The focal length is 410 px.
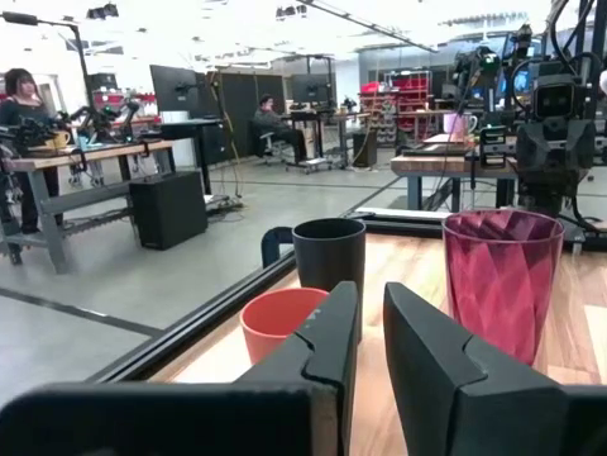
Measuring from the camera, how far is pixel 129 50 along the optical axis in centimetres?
495.2

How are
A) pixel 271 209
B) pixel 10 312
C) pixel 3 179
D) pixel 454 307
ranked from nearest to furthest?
pixel 454 307, pixel 10 312, pixel 3 179, pixel 271 209

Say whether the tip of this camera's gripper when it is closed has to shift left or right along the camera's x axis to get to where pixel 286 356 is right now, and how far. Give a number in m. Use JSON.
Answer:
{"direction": "left", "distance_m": 0.022}

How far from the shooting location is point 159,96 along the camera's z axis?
4010mm

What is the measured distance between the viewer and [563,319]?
445 millimetres

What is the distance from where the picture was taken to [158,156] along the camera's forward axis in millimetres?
3688

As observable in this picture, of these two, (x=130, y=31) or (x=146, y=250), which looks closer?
(x=146, y=250)

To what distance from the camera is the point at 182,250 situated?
11.301 ft

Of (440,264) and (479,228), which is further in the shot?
(440,264)

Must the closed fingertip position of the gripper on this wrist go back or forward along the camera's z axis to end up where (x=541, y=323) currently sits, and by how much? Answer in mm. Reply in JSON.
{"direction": "forward", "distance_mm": 184}

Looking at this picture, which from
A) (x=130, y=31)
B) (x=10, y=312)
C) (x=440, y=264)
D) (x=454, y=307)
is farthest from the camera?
(x=130, y=31)

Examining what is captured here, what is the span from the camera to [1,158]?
297.5 centimetres

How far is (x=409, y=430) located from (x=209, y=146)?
4.698m

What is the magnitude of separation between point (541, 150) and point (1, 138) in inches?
136.08

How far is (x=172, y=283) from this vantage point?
2836 mm

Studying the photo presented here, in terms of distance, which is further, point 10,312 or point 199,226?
point 199,226

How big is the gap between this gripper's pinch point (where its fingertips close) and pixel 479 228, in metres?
0.261

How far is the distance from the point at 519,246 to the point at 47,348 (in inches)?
96.06

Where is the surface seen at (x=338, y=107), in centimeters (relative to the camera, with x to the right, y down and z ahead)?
(46.1, -156.5, 529.9)

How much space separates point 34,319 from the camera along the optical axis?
97.64 inches

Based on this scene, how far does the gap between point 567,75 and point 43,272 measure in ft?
11.664

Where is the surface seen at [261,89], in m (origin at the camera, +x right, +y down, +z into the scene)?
(-0.548, -1.839, 5.515)

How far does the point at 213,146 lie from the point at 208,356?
443.3cm

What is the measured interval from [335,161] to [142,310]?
11.874 feet

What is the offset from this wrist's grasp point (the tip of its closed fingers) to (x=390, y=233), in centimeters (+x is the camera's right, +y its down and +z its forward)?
(15.3, -0.9, 69.1)

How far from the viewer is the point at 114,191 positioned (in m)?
3.456

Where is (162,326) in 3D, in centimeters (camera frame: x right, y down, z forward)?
(-75.5, 53.0, 227.7)
